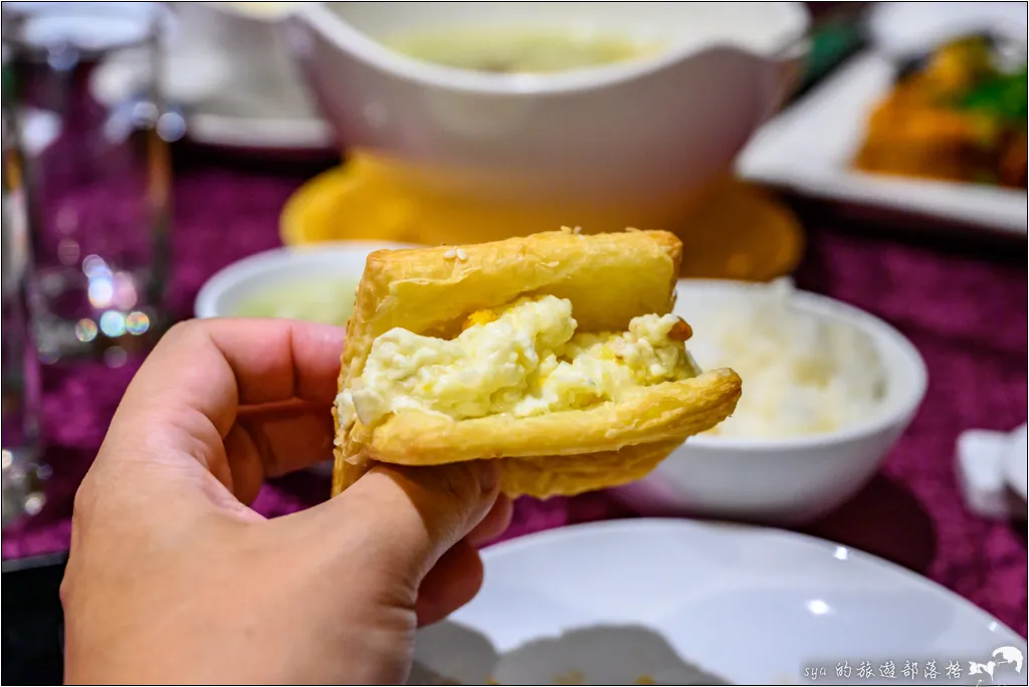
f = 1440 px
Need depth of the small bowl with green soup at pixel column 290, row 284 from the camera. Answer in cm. 53.4 cm
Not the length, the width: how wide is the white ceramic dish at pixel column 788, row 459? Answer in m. 0.100 m
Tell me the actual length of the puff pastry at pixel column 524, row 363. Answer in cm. 10.1 cm
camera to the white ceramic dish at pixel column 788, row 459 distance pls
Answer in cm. 45.0 cm
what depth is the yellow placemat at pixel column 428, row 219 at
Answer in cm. 61.4 cm
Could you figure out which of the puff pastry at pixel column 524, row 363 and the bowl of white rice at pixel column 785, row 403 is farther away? the bowl of white rice
